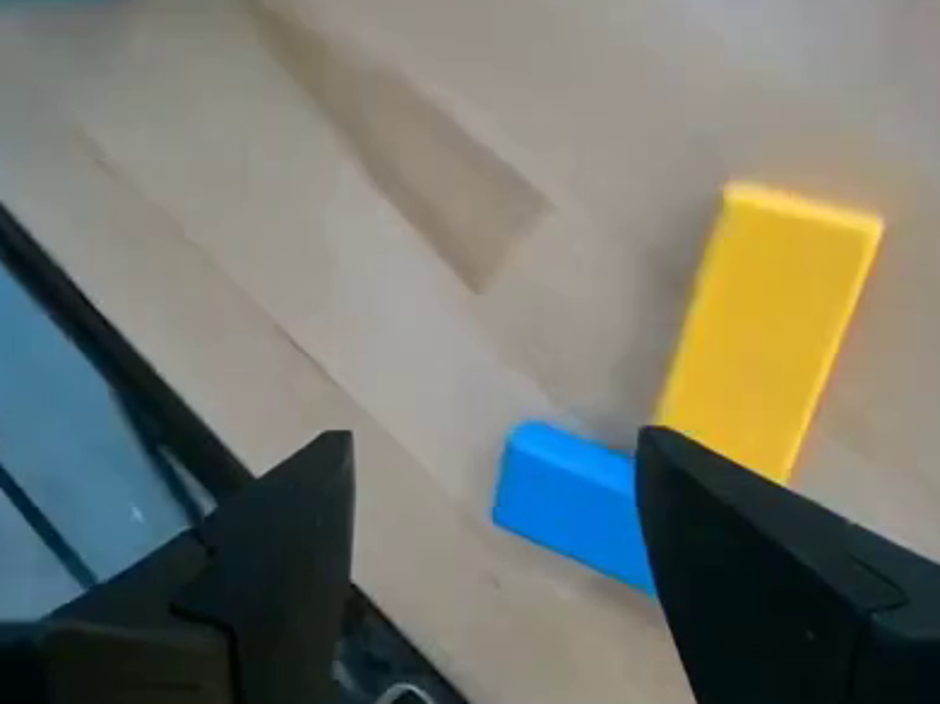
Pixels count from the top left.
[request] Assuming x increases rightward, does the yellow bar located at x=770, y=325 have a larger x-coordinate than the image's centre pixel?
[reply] Yes.
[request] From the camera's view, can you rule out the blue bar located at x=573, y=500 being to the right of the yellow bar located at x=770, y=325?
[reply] Yes.
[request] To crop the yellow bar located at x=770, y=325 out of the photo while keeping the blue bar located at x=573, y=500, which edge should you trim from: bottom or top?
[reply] Top.
